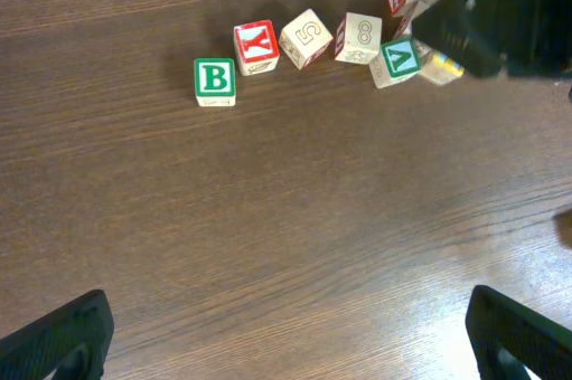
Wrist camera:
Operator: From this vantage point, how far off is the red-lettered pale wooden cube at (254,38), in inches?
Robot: 11.0
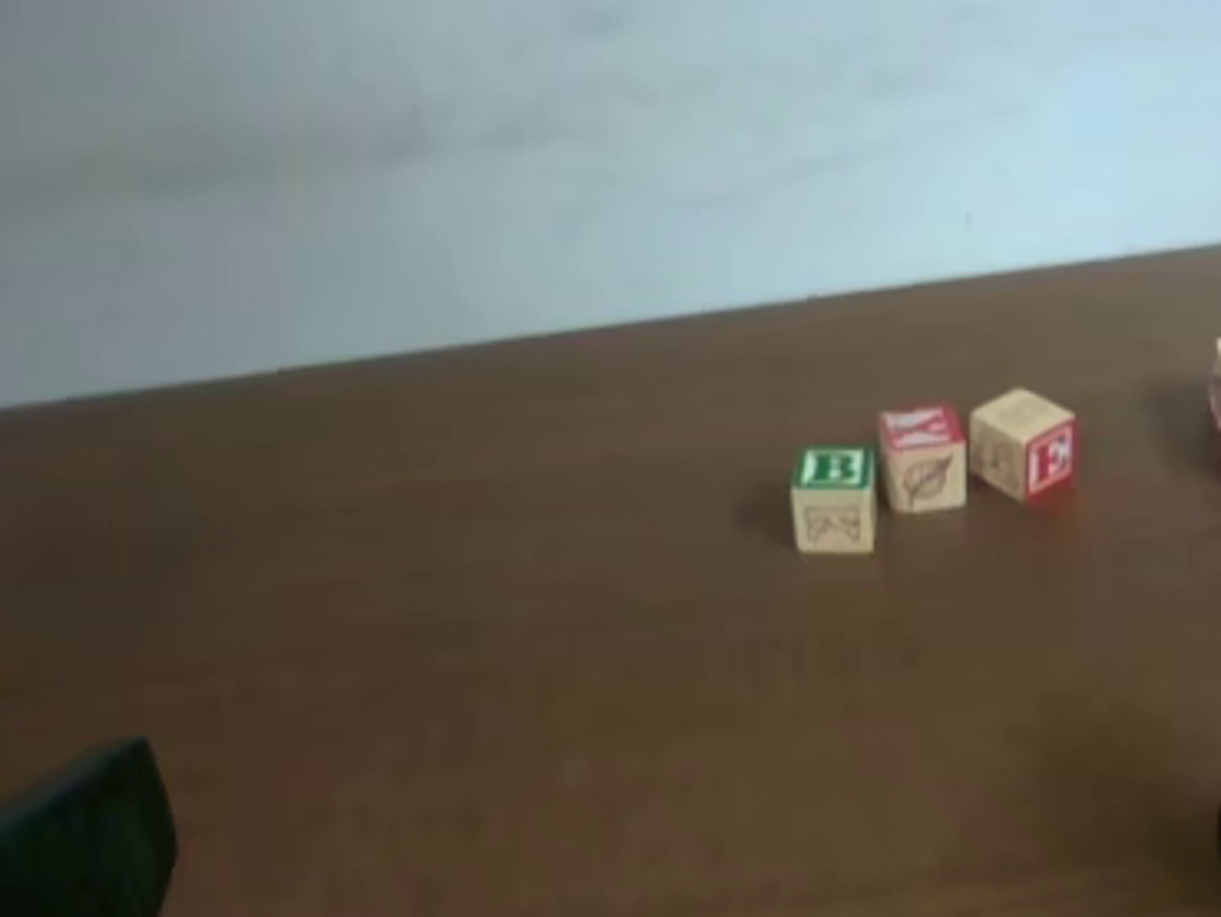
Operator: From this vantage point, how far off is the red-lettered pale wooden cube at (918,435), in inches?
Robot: 16.9
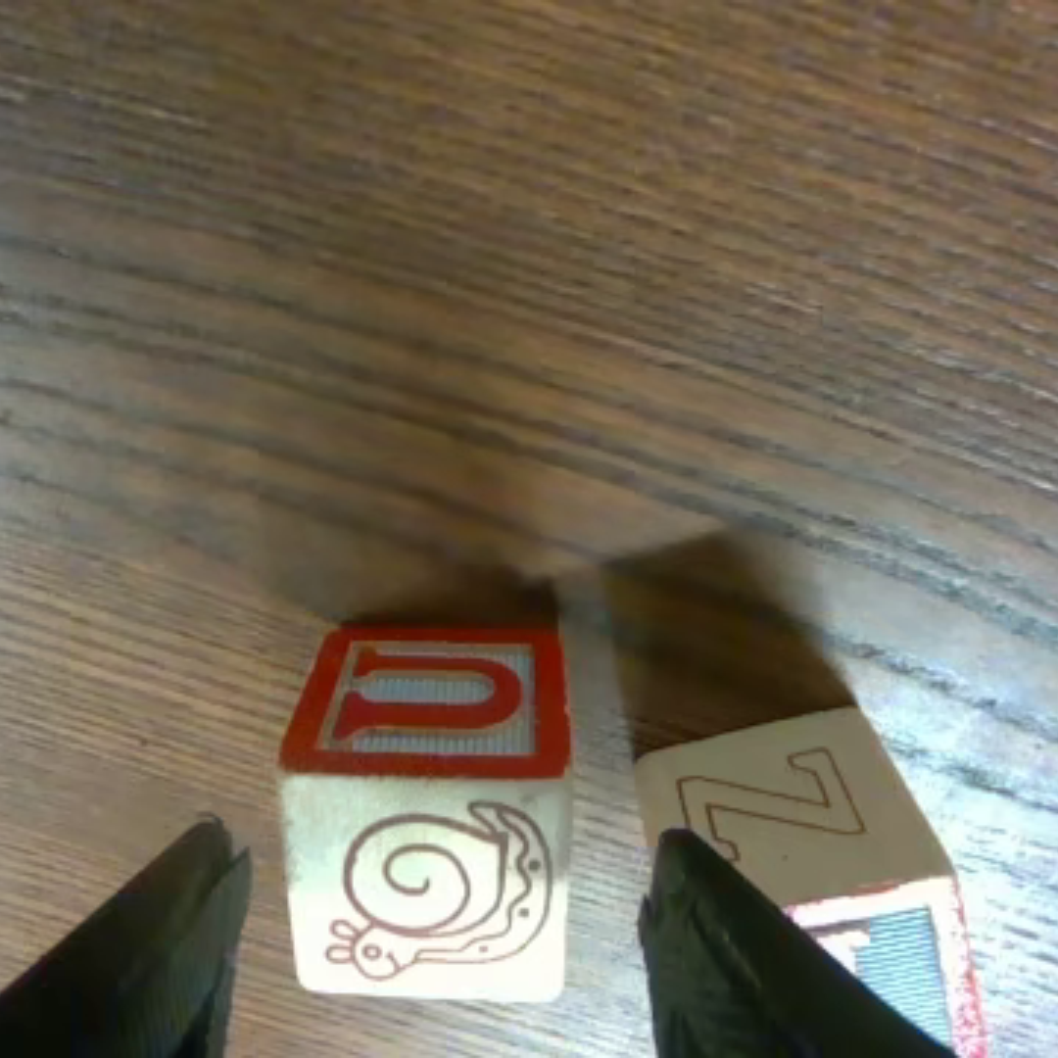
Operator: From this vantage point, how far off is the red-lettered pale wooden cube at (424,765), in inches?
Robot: 3.7
